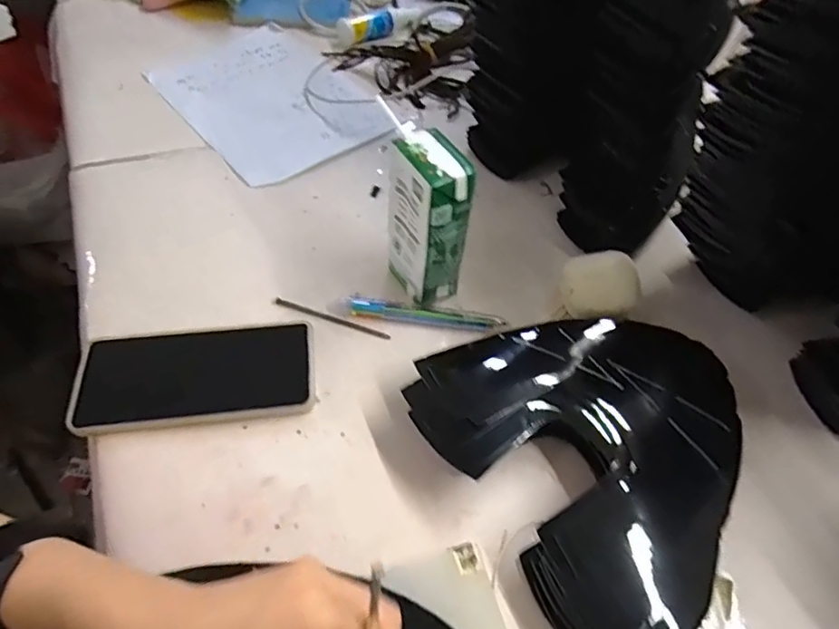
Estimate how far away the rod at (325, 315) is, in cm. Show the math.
Opposite edges: (273, 299), (390, 338)
Real span parallel to the image plane ≈ 9.9 cm
Span in pixels = sqrt((390 - 273)^2 + (338 - 299)^2) = 123 px
Focal length ≈ 550 px
Depth = focal length * real span / span in pixels = 550 * 9.9 / 123 = 44.3 cm
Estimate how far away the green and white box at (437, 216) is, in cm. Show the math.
Opposite edges: (431, 127), (431, 304)
Real span parallel to the image plane ≈ 13.5 cm
Span in pixels = 304 - 127 = 177 px
Depth = focal length * real span / span in pixels = 550 * 13.5 / 177 = 41.9 cm
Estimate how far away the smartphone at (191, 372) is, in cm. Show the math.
Opposite edges: (71, 395), (312, 369)
Real span parallel to the image plane ≈ 17.6 cm
Span in pixels = sqrt((312 - 71)^2 + (395 - 369)^2) = 242 px
Depth = focal length * real span / span in pixels = 550 * 17.6 / 242 = 40.0 cm
